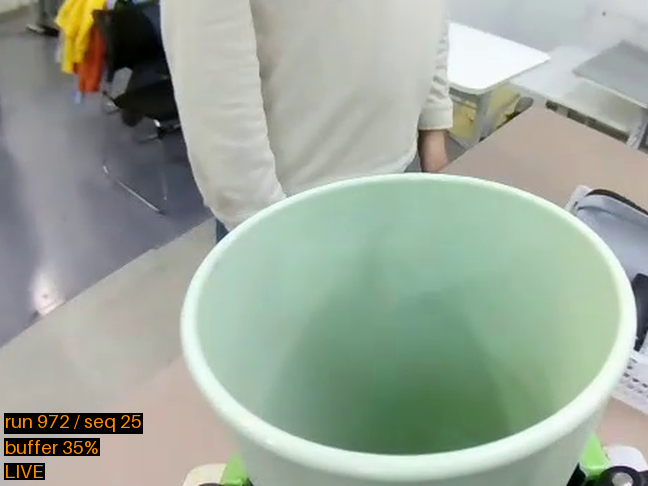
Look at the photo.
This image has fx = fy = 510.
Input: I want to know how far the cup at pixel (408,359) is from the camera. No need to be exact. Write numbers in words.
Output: Fourteen centimetres.
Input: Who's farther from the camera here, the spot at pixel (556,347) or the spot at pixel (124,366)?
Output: The spot at pixel (124,366).
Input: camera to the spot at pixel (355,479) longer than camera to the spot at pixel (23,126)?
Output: No.
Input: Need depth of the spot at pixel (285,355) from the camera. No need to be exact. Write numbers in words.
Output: Thirteen centimetres.
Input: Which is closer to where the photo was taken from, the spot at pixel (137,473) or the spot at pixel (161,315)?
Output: The spot at pixel (137,473).
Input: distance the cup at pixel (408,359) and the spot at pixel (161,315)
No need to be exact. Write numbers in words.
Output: One hundred seventy-one centimetres.
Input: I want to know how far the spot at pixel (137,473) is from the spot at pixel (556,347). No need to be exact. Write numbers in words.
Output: Thirty-eight centimetres.
